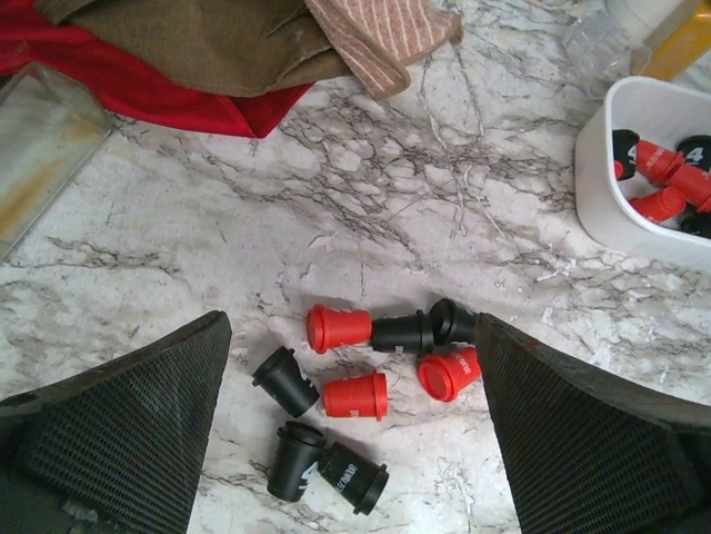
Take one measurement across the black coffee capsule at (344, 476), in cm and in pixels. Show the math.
Physical span: about 4.2 cm
Edge pixels: (320, 464), (380, 494)
Span in pixels = sqrt((380 - 320)^2 + (494 - 464)^2) = 67 px
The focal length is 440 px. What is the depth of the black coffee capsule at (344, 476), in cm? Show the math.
Depth = focal length * physical span / span in pixels = 440 * 4.2 / 67 = 27.6 cm
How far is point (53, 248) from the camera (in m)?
0.321
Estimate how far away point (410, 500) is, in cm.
30.7
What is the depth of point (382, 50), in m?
0.326
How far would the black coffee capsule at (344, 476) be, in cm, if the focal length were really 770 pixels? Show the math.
Depth = focal length * physical span / span in pixels = 770 * 4.2 / 67 = 48.3 cm
